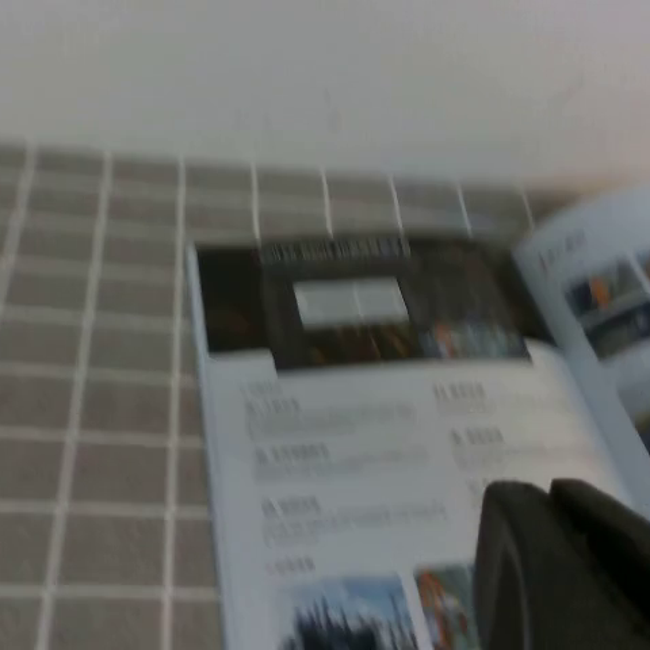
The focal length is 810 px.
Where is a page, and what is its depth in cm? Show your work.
Pixel: (378, 386)
Edges: (208, 461), (592, 425)
Size in the image = sqrt((592 - 208)**2 + (461 - 425)**2) = 386 px
Real size ~ 21.7 cm
Depth = focal length * real size / size in the image = 810 * 21.7 / 386 = 45.5 cm
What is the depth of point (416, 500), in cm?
39.9
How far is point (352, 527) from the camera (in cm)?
38.9
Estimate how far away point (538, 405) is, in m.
0.453
